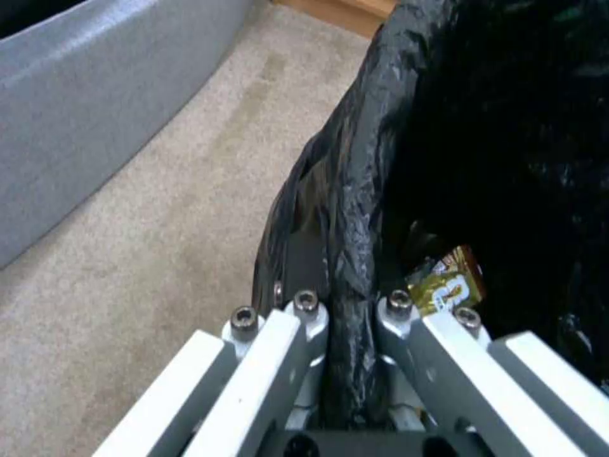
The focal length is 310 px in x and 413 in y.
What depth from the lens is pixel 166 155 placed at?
0.54 m

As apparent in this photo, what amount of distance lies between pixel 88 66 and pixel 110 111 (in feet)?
0.20

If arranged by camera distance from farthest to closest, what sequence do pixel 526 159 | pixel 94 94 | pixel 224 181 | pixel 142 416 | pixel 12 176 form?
pixel 224 181 > pixel 94 94 > pixel 12 176 > pixel 526 159 > pixel 142 416

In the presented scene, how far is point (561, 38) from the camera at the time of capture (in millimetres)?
158

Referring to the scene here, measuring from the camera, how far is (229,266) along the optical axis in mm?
456

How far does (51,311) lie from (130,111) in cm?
24.1

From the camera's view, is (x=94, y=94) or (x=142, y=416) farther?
(x=94, y=94)

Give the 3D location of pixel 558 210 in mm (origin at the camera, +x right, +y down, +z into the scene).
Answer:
(167, -9, 201)

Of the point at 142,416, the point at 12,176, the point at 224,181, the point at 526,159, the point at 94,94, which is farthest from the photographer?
the point at 224,181

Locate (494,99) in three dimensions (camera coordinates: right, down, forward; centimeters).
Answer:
(11.7, -5.9, 18.9)

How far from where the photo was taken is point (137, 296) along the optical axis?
0.41 meters

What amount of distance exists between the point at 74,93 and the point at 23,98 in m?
0.06

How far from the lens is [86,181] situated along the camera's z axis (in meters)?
0.46

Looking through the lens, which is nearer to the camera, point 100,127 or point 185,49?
point 100,127

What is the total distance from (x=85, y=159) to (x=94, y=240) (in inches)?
3.48

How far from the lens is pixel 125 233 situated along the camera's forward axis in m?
0.46

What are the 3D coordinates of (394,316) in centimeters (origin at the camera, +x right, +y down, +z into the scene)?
(2.7, 2.0, 9.3)

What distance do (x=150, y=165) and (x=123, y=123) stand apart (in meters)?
0.07

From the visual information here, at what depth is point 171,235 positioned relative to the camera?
0.47 metres

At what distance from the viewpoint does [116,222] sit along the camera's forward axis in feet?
1.52

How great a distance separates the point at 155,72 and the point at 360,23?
0.56 metres

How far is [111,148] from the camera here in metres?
0.47

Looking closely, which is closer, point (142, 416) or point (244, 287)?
point (142, 416)
